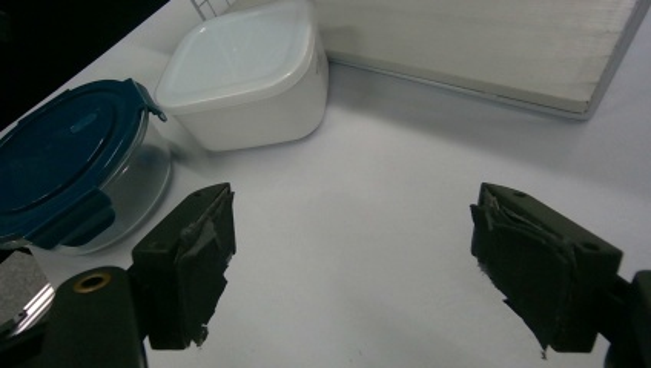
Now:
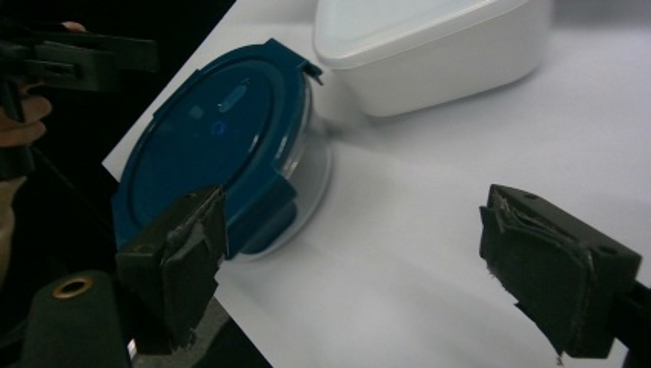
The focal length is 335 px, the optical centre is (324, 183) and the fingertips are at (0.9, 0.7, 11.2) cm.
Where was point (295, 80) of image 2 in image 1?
[132, 117]
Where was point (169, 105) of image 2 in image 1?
[29, 120]
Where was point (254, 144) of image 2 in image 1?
[89, 158]
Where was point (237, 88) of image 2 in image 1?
[89, 114]
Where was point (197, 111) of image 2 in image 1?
[52, 128]
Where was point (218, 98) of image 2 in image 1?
[73, 121]
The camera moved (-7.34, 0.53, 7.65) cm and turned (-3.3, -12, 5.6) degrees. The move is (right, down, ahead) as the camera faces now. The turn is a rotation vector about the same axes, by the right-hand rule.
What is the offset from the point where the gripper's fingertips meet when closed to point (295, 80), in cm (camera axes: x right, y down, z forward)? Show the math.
Same point in image 1: (132, 117)
Lens distortion: small
Corrected for the turn = (132, 117) rotated by (3.3, 12, -5.6) degrees = (209, 118)
Parallax in x = 209 - 295 = -86 px
Pixels from centre = 209 - 324 = -115 px
Depth = (focal length * move right - pixels from centre * move ahead) / parallax = (335 * (-7.34) - (-115) * 7.65) / (-86) = (-2458.9 - (-879.75)) / (-86) = -1579.15 / (-86) = 18.4 cm
Right of the camera = (x - centre x) * depth / focal length = (295 - 324) * 18.4 / 335 = -1.6 cm
Down from the camera = (y - centre y) * depth / focal length = (80 - 183) * 18.4 / 335 = -5.7 cm
Offset = (right, down, depth) - fingertips = (-1.6, -5.7, 18.4) - (0.9, 0.7, 11.2) = (-2.5, -6.4, 7.2) cm
Would the fingertips close on that exact spot? no
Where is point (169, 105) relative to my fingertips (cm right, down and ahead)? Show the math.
Same point in image 1: (29, 120)
Lens distortion: small
Corrected for the turn = (29, 120) rotated by (3.3, 12, -5.6) degrees = (129, 132)
Parallax in x = 129 - 169 = -40 px
Pixels from centre = 129 - 324 = -195 px
Depth = (focal length * move right - pixels from centre * move ahead) / parallax = (335 * (-7.34) - (-195) * 7.65) / (-40) = (-2458.9 - (-1491.75)) / (-40) = -967.15 / (-40) = 24.2 cm
Right of the camera = (x - centre x) * depth / focal length = (169 - 324) * 24.2 / 335 = -11.2 cm
Down from the camera = (y - centre y) * depth / focal length = (105 - 183) * 24.2 / 335 = -5.6 cm
Offset = (right, down, depth) - fingertips = (-11.2, -5.6, 24.2) - (0.9, 0.7, 11.2) = (-12.1, -6.3, 13.0) cm
Would the fingertips close on that exact spot? no
